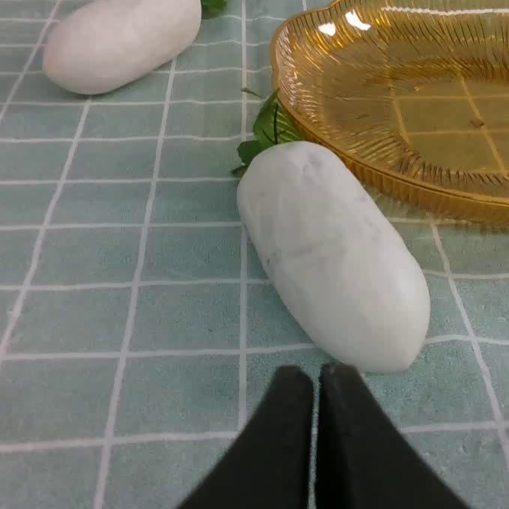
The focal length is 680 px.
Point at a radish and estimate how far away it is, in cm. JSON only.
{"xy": [341, 267], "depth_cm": 24.7}
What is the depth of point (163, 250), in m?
0.315
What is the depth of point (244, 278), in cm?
30.3
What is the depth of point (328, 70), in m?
0.420
